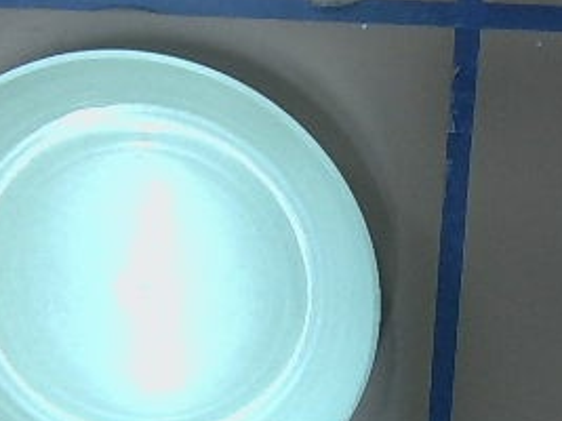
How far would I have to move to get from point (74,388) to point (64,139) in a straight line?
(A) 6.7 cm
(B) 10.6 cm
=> (B) 10.6 cm
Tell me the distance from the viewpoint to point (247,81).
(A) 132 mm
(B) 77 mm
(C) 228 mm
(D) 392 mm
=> (D) 392 mm
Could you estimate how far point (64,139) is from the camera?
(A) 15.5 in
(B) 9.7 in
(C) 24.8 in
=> (A) 15.5 in
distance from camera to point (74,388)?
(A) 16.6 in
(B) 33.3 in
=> (A) 16.6 in
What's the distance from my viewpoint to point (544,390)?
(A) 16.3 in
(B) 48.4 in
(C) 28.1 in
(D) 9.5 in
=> (A) 16.3 in
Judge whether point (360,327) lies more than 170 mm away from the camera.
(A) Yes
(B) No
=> (A) Yes
